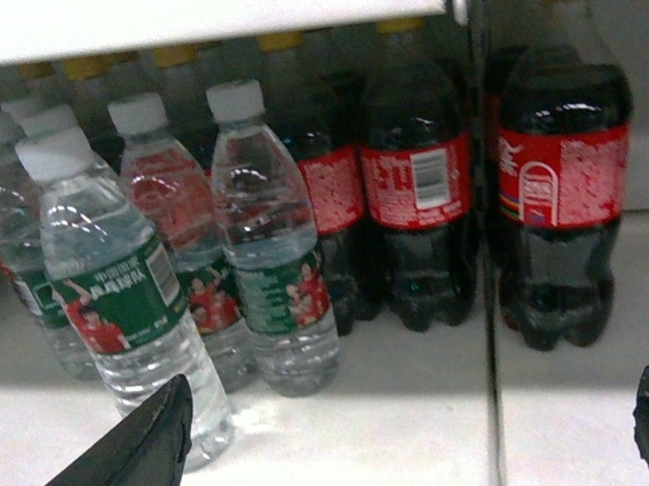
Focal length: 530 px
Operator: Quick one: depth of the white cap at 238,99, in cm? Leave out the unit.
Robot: 30.9
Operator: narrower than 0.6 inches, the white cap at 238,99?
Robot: nope
